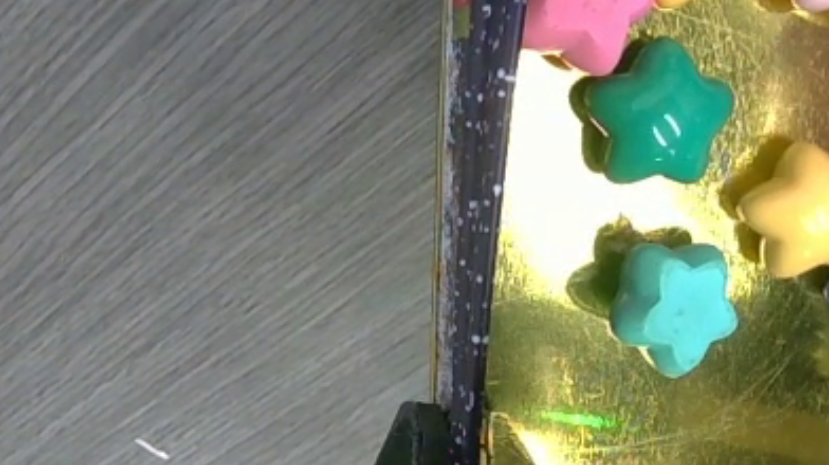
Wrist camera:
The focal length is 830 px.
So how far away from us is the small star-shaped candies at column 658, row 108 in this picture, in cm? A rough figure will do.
About 14 cm from the camera.
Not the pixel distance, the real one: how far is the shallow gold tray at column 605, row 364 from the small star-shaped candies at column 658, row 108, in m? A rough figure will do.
Best guess: 0.05 m.
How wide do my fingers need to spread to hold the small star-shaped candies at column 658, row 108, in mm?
Something like 23 mm.
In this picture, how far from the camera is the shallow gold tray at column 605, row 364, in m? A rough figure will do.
That's 0.17 m.
